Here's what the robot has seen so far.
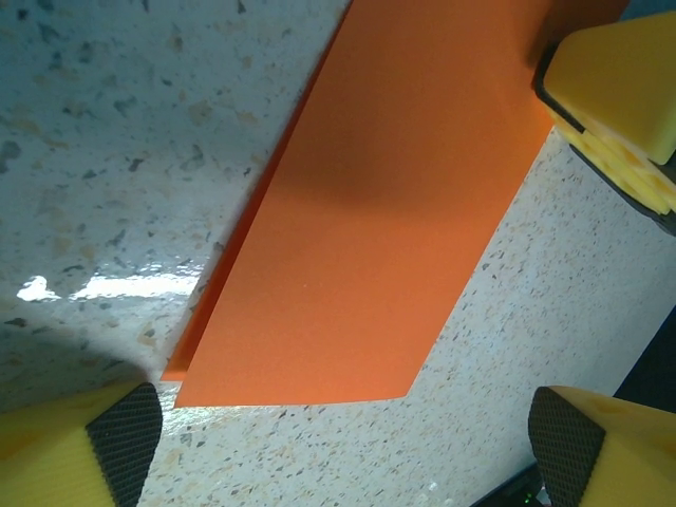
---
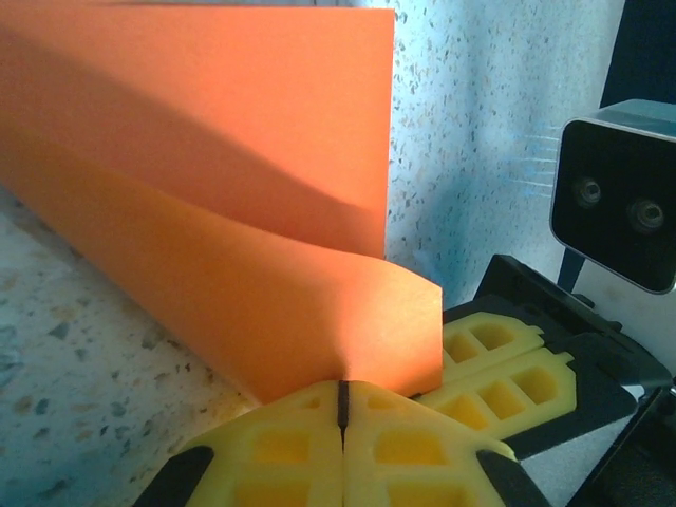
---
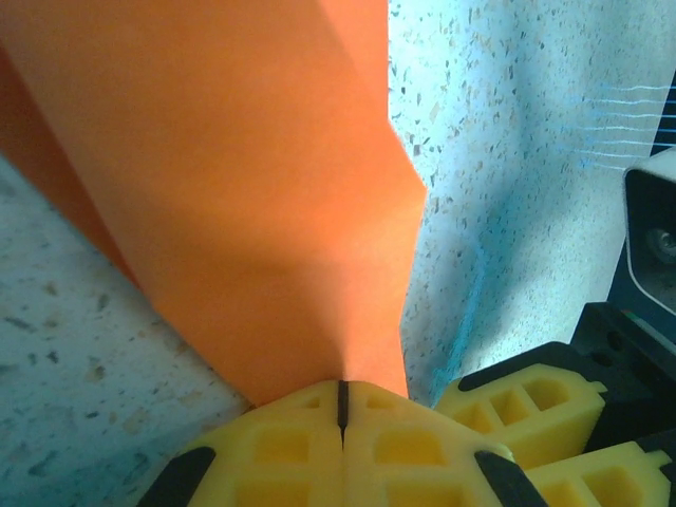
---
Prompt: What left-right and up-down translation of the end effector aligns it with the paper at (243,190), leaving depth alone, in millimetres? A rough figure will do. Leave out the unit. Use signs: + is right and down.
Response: -15, -53

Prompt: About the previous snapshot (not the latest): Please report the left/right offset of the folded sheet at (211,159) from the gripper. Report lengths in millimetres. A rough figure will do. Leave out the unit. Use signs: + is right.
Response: -21

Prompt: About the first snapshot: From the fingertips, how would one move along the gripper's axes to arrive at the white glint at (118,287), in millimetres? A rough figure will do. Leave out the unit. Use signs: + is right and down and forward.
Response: -44, -31, -1

